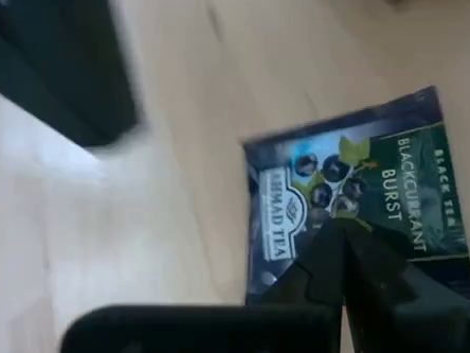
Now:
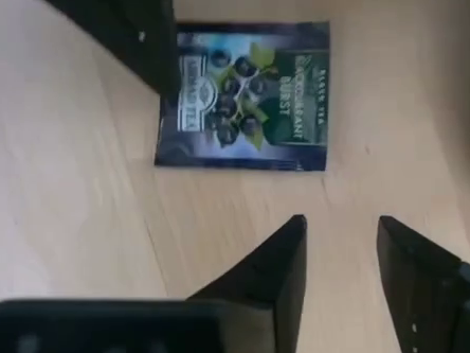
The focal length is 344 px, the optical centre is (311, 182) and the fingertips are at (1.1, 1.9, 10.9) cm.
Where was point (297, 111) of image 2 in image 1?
[412, 213]
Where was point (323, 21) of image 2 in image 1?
[426, 89]
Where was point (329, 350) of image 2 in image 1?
out of view
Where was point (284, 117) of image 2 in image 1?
[395, 224]
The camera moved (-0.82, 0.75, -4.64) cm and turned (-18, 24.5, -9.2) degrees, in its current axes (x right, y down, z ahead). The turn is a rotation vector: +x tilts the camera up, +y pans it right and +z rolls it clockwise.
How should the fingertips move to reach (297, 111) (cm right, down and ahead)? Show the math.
Match in image 1: (412, 213)
Lens distortion: small
With the camera's turn undone = (412, 213) rotated by (18, -24.5, 9.2) degrees = (264, 107)
Disparity in x = 264 - 297 = -33 px
Pixels from centre = 264 - 311 = -47 px
Depth = (focal length * move right - pixels from centre * move ahead) / disparity = (344 * (-0.82) - (-47) * (-4.64)) / (-33) = (-282.08 - 218.08) / (-33) = -500.16 / (-33) = 15.2 cm
Right of the camera = (x - centre x) * depth / focal length = (297 - 311) * 15.2 / 344 = -0.6 cm
Down from the camera = (y - centre y) * depth / focal length = (111 - 182) * 15.2 / 344 = -3.1 cm
From the fingertips = (right, down, depth) - fingertips = (-0.6, -3.1, 15.2) - (1.1, 1.9, 10.9) = (-1.7, -5.0, 4.3) cm
Between the fingers? no
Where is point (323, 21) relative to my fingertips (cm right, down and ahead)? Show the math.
Match in image 1: (426, 89)
Lens distortion: small
With the camera's turn undone = (426, 89) rotated by (18, -24.5, 9.2) degrees = (303, -23)
Disparity in y = -23 - 21 = -44 px
Pixels from centre = -23 - 182 = -205 px
Depth = (focal length * move down - pixels from centre * move ahead) / disparity = (344 * 0.75 - (-205) * (-4.64)) / (-44) = (258 - 951.2) / (-44) = -693.2 / (-44) = 15.8 cm
Right of the camera = (x - centre x) * depth / focal length = (323 - 311) * 15.8 / 344 = 0.6 cm
Down from the camera = (y - centre y) * depth / focal length = (21 - 182) * 15.8 / 344 = -7.4 cm
From the fingertips = (right, down, depth) - fingertips = (0.6, -7.4, 15.8) - (1.1, 1.9, 10.9) = (-0.5, -9.3, 4.9) cm
Between the fingers? no
